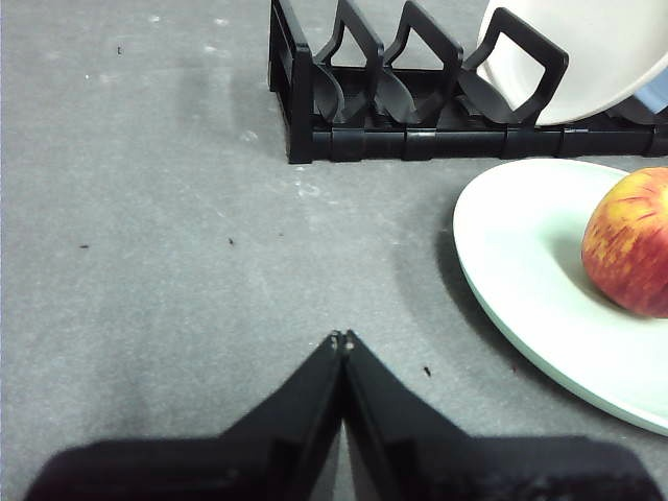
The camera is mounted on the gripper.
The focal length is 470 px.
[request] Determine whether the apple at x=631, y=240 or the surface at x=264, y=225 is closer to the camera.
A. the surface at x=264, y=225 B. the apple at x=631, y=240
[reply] B. the apple at x=631, y=240
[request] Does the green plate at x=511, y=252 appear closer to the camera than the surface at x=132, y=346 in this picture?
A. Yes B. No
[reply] B. No
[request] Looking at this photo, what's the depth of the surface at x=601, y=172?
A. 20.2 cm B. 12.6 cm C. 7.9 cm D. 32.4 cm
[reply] D. 32.4 cm
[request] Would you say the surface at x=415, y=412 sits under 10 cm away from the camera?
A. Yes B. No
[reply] A. Yes
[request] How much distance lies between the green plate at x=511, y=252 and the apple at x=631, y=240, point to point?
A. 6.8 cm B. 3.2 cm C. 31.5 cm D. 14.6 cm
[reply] A. 6.8 cm
